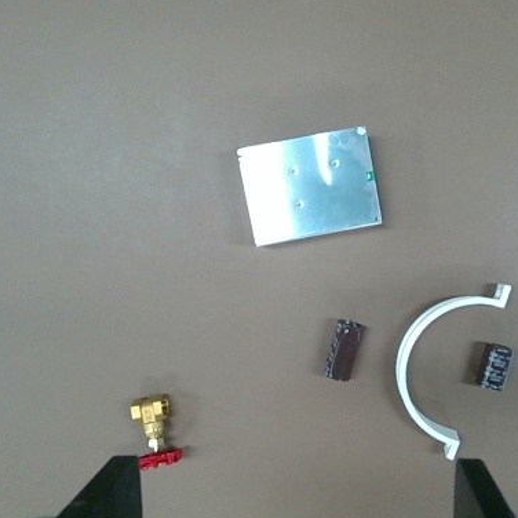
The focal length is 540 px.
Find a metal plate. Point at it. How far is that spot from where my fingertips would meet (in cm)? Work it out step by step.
Where the fingertips would meet: pixel (297, 487), depth ≈ 16.4 cm
Metal plate: pixel (309, 186), depth ≈ 53.4 cm
Forward = object depth − fingertip depth = 53.4 − 16.4 = 37.0 cm
Right of the fingertips ≈ -1.1 cm
Down from the fingertips ≈ -16.1 cm
Total distance = √(forward² + right² + down²) = √(37.0² + (-1.1)² + (-16.1)²) = 40.4 cm
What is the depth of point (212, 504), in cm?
60.7
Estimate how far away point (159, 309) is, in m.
0.583
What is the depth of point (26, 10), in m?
0.547
